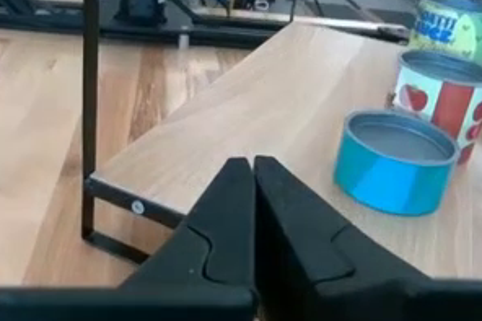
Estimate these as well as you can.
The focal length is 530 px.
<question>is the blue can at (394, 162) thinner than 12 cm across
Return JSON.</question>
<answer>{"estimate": true}</answer>
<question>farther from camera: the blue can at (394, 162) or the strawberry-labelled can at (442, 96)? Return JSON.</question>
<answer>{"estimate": "strawberry-labelled can"}</answer>
